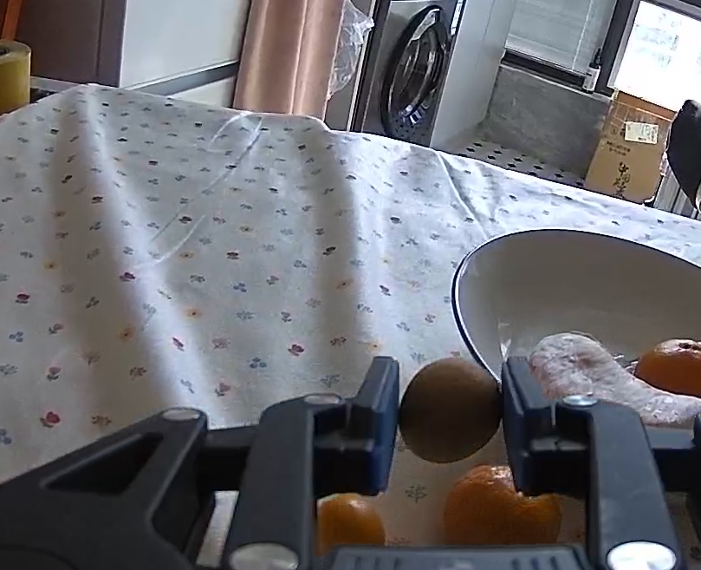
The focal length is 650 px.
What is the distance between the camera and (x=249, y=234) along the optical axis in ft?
1.22

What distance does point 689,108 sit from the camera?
110.5cm

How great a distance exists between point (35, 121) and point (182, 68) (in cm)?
69.4

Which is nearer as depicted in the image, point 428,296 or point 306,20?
point 428,296

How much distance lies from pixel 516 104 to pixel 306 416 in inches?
112.01

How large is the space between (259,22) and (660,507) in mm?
1229

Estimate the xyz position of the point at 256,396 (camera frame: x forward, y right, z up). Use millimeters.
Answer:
(266, -40, -46)

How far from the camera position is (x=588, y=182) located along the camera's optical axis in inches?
94.52

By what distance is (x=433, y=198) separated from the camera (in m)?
0.46

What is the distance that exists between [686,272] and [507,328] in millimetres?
130

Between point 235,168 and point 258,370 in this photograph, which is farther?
point 235,168

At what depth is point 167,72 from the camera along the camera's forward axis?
1036mm

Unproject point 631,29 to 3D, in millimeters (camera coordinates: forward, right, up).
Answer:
(2462, 1208, 1108)

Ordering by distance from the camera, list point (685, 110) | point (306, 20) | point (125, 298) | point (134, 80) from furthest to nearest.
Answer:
point (306, 20) → point (685, 110) → point (134, 80) → point (125, 298)

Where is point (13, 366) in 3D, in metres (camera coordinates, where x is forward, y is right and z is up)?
(0.243, -0.142, -0.037)

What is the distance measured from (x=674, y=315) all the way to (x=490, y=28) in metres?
2.30

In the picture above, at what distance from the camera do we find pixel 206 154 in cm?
45.4

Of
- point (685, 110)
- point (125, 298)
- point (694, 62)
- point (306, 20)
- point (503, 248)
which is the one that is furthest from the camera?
point (694, 62)

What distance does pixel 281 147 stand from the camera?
1.618ft

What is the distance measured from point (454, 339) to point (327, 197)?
14.5 cm

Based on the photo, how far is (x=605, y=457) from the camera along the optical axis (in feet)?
0.26

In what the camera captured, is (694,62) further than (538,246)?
Yes

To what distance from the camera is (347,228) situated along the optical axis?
383 mm
